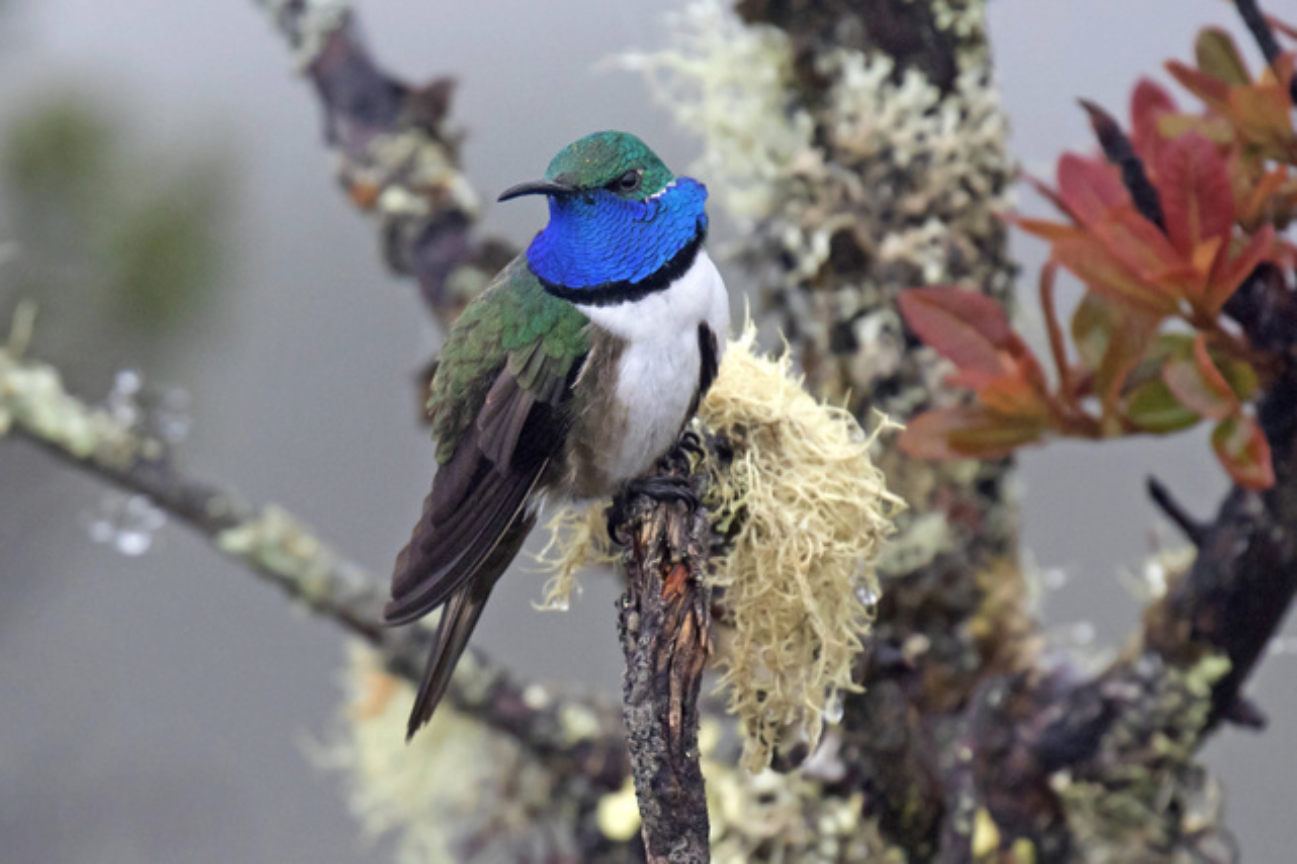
I'm about to grab the hummingbird. How wide is it in centimetres?
=> Around 3.6 cm across.
In the real world, how long is the mossy clump at pixel (792, 543) in centimetres?
=> close to 6.6 cm
Report the point-to-point distance between the hummingbird at pixel (561, 375) and the mossy clump at pixel (792, 543). Measure in centimetres.
=> Estimated: 4.6 cm.
